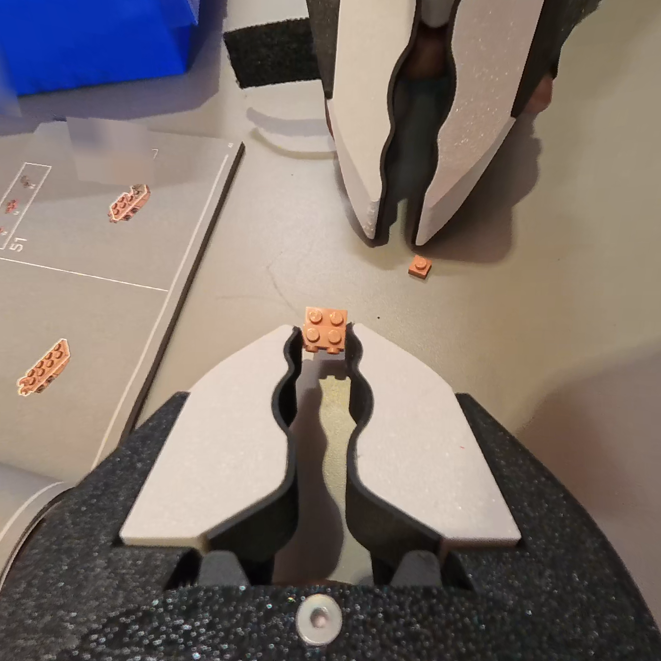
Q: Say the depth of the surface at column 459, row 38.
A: Maybe 13.9 centimeters.
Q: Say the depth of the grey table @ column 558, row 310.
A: Maybe 16.1 centimeters.
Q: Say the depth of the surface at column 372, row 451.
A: Maybe 7.6 centimeters.
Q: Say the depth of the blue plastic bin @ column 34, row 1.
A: Maybe 19.7 centimeters.
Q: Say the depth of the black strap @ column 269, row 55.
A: Maybe 18.7 centimeters.
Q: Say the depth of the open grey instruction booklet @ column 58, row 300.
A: Maybe 18.1 centimeters.
